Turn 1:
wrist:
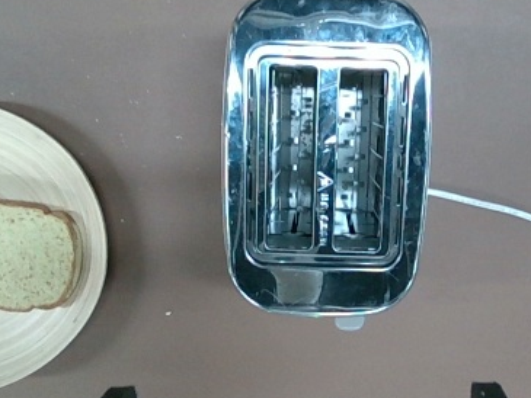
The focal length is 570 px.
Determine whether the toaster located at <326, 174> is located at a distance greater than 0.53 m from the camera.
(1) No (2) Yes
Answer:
(1)
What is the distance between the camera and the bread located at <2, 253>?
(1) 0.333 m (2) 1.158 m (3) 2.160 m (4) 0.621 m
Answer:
(4)
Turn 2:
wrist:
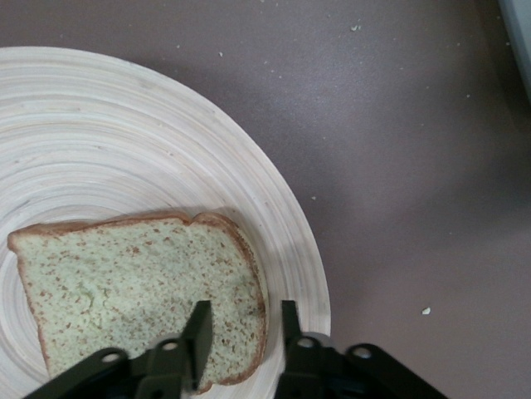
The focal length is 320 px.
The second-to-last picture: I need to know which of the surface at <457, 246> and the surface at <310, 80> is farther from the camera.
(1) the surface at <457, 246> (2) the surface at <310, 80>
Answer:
(1)
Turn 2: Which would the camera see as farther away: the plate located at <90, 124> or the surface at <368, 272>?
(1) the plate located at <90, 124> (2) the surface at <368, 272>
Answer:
(2)
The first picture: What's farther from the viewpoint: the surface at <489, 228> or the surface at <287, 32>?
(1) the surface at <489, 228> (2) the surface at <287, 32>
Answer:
(1)
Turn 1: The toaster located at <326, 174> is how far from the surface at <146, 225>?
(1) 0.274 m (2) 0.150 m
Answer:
(1)
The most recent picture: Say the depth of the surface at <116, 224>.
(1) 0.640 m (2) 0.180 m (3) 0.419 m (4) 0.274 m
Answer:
(2)
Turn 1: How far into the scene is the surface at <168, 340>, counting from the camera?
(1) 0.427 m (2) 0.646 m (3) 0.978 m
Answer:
(2)
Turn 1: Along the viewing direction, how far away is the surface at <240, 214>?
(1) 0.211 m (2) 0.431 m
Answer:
(2)
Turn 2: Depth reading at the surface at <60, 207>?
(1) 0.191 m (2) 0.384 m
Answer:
(1)
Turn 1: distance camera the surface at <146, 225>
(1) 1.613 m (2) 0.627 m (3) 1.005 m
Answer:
(2)
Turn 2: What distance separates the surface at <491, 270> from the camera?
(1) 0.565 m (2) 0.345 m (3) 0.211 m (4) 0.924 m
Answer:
(3)
